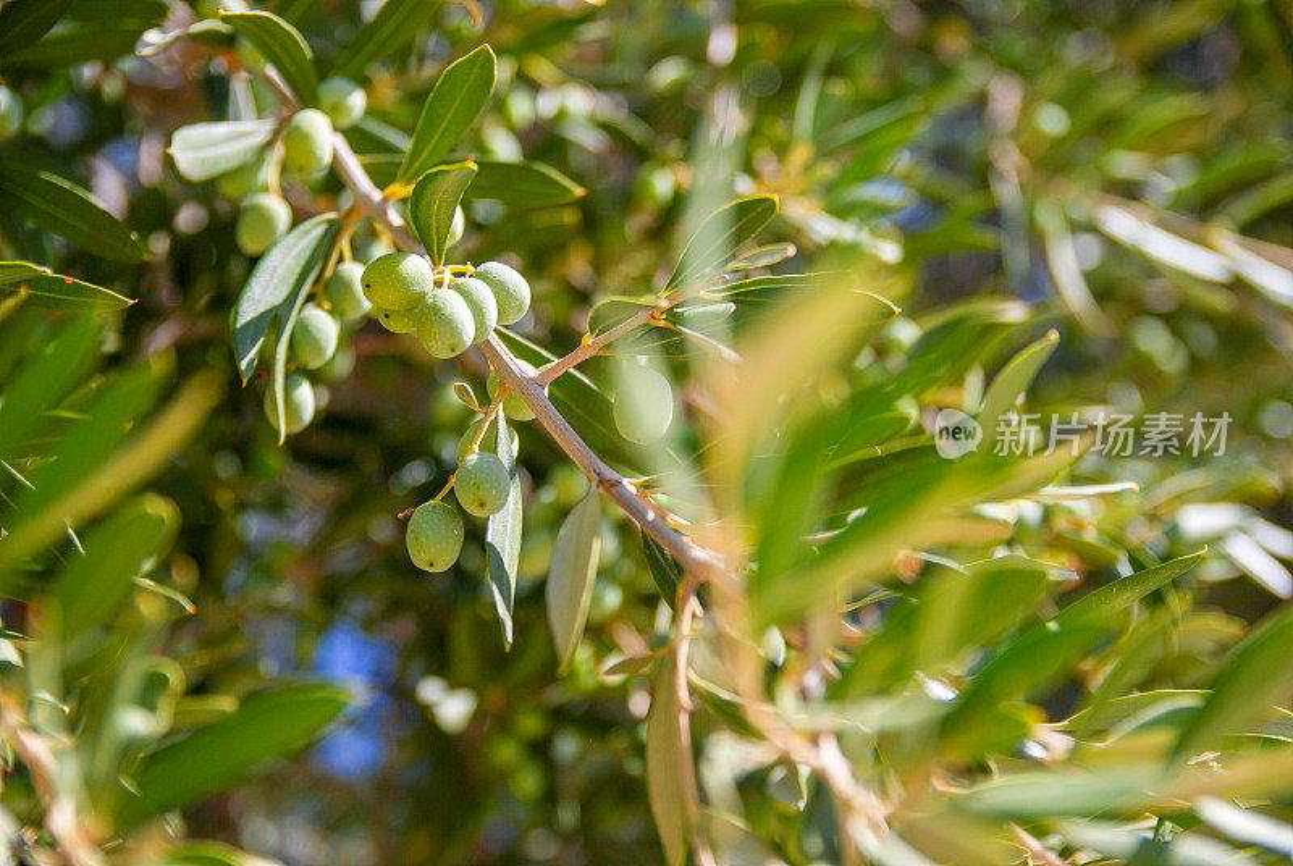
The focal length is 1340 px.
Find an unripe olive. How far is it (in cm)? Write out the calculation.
Location: (644, 404)
Edge pixels: (642, 367), (644, 443)
Span in pixels = sqrt((644 - 642)^2 + (443 - 367)^2) = 76 px
Real span ≈ 1.8 cm
Distance = focal length * real span / span in pixels = 1340 * 1.8 / 76 = 31.7 cm
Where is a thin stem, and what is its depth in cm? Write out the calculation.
Location: (598, 343)
Edge pixels: (539, 378), (674, 302)
Span in pixels = sqrt((674 - 539)^2 + (378 - 302)^2) = 155 px
Real span ≈ 3.7 cm
Distance = focal length * real span / span in pixels = 1340 * 3.7 / 155 = 32.0 cm
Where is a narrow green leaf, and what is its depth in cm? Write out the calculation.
Location: (505, 535)
Edge pixels: (501, 412), (505, 643)
Span in pixels = sqrt((505 - 501)^2 + (643 - 412)^2) = 231 px
Real span ≈ 5.4 cm
Distance = focal length * real span / span in pixels = 1340 * 5.4 / 231 = 31.3 cm
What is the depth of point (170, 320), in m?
0.48
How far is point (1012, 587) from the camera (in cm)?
26.2
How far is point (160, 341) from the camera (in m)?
0.48
